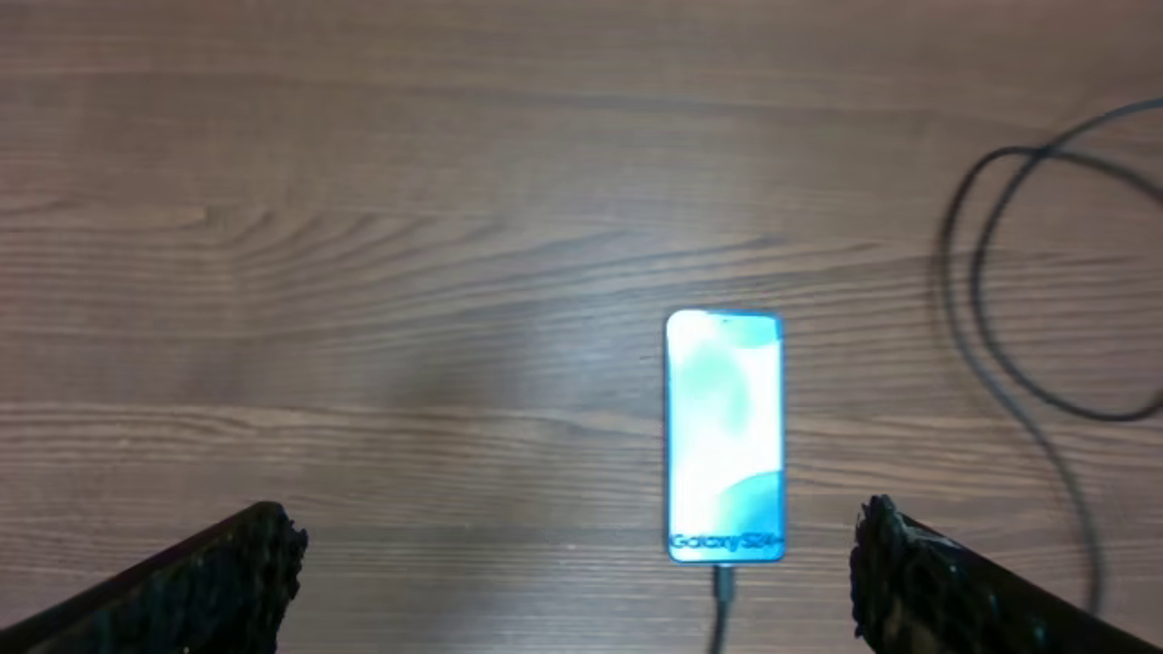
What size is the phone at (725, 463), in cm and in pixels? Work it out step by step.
Actual size ≈ 15.9 cm
Edge pixels: (725, 311), (725, 564)
Size in the image = 564 − 311 = 253 px
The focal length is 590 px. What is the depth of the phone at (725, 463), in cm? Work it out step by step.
Depth = focal length × actual size / size in the image = 590 × 15.9 / 253 = 37.1 cm
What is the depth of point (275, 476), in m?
0.354
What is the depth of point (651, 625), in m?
0.367
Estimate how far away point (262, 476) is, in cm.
35.3
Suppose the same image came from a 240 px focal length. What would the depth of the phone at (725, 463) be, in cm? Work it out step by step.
Depth = focal length × actual size / size in the image = 240 × 15.9 / 253 = 15.1 cm
